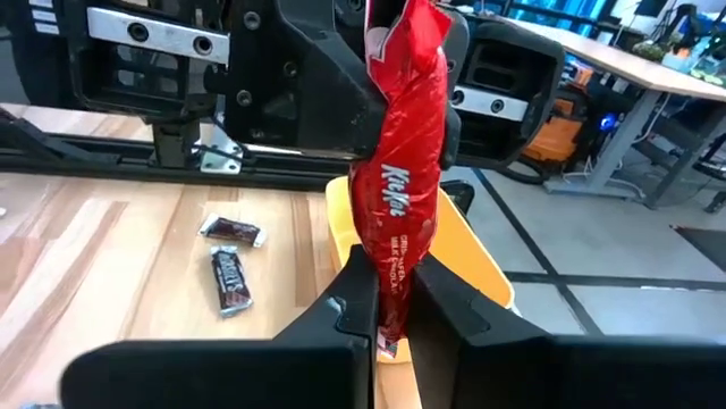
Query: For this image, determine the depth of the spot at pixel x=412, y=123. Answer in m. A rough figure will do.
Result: ~0.07 m
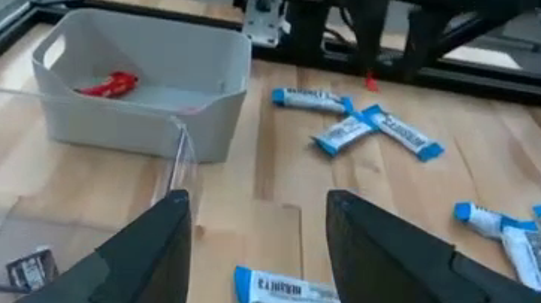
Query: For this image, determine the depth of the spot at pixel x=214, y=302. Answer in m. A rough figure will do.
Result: ~0.33 m
